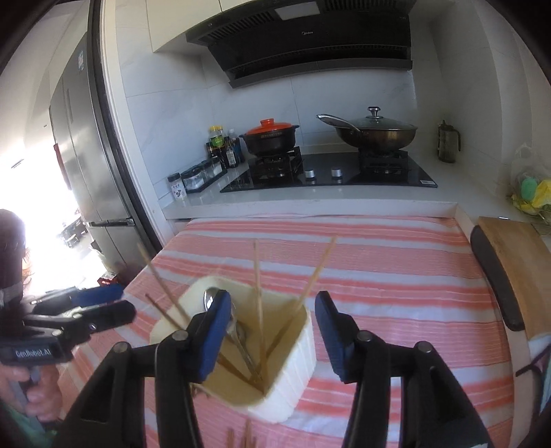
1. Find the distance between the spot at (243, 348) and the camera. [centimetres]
29.1 centimetres
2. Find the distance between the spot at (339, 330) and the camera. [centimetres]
8.6 centimetres
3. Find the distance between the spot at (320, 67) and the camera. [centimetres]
70.0 centimetres
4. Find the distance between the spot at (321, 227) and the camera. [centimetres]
53.1 centimetres
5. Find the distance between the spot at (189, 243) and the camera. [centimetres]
60.4 centimetres
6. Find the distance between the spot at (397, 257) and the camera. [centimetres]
38.4 centimetres
